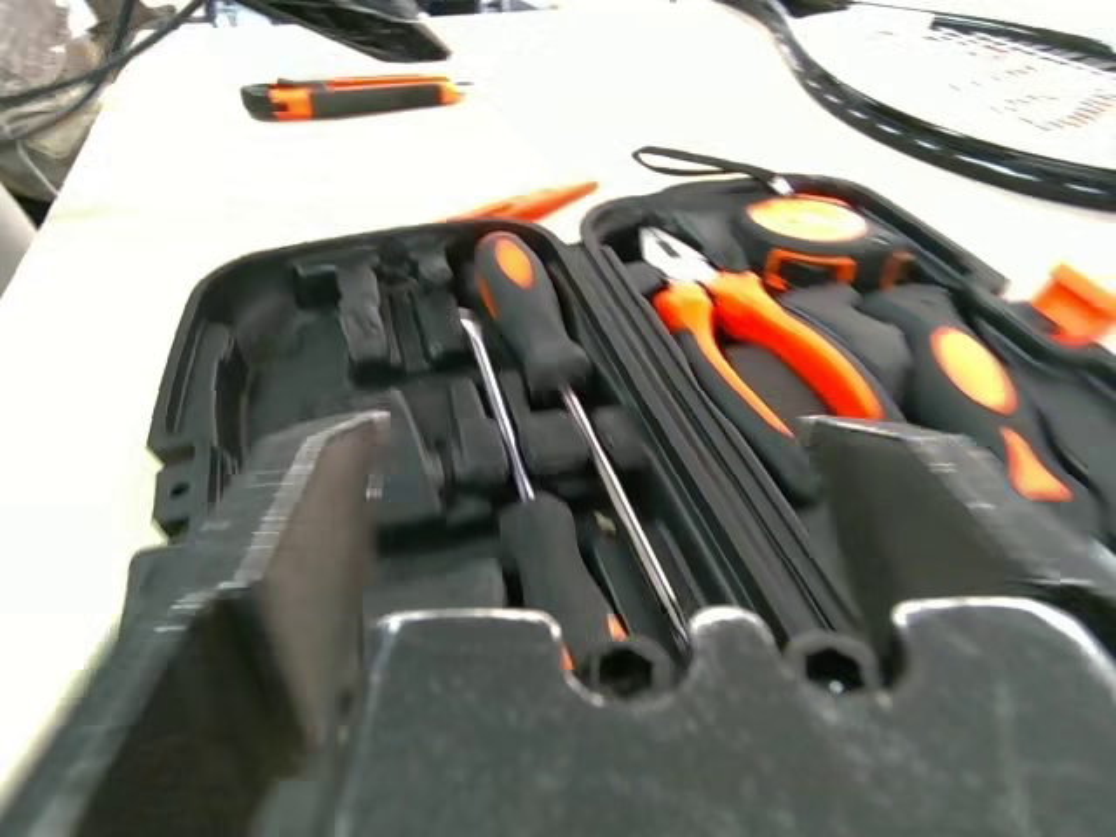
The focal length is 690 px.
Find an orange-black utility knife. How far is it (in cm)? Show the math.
Position in the image: (347, 98)
Edges: (243, 103), (461, 92)
Size in the image = sqrt((461 - 243)^2 + (103 - 92)^2) = 218 px
Physical size: about 14.1 cm
Depth = focal length * physical size / size in the image = 690 * 14.1 / 218 = 44.6 cm
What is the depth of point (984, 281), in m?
0.253
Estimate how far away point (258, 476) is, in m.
0.082
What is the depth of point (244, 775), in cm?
6.5
